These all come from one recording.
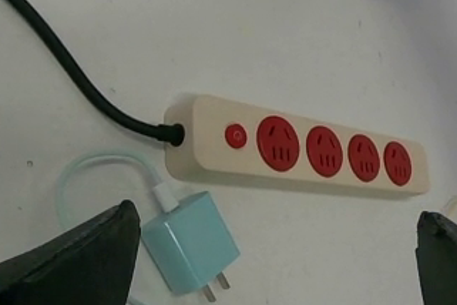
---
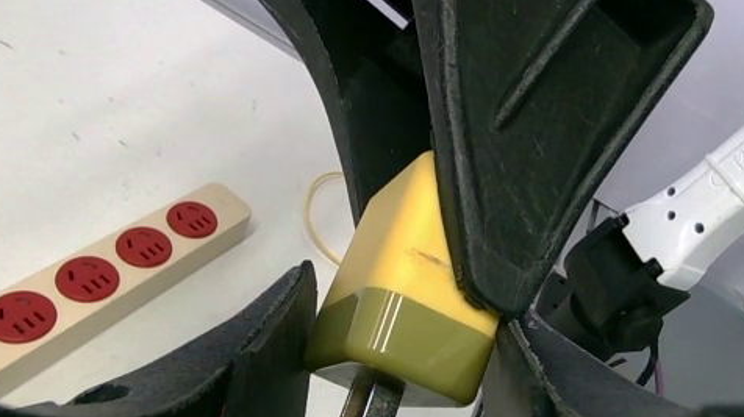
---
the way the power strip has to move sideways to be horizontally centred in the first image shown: left.
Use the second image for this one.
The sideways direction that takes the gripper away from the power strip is right.
